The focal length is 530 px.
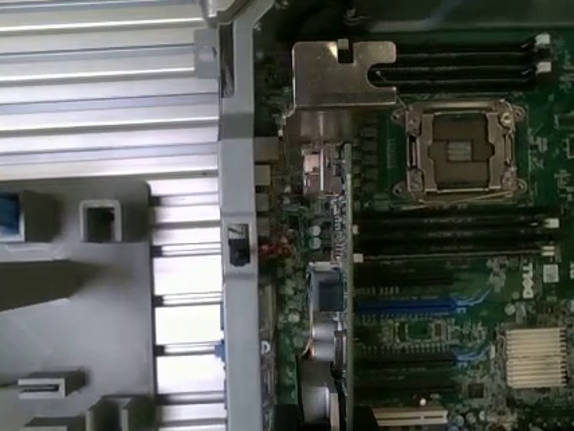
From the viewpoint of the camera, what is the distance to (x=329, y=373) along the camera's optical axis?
159 millimetres

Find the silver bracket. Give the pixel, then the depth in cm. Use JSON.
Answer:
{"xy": [342, 73], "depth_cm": 15.2}

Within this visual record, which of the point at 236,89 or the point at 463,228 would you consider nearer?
the point at 236,89

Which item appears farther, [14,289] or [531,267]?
[531,267]

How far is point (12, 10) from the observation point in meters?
0.43

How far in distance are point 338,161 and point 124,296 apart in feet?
0.96

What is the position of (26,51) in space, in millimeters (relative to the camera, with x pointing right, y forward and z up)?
(-207, 429, 129)

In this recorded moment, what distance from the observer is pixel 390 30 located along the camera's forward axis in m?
0.41

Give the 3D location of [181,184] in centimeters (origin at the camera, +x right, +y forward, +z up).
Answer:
(-8.3, 42.2, 2.4)

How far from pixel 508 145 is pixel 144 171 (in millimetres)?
280

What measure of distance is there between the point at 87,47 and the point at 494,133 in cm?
32.2

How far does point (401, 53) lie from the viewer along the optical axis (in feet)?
1.34

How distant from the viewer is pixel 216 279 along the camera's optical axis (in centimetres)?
41.6

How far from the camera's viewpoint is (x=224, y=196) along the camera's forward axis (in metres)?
0.25

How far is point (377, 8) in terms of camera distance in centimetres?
38.2

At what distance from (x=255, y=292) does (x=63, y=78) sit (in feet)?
0.92

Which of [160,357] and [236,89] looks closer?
[236,89]

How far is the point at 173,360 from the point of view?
41.2cm
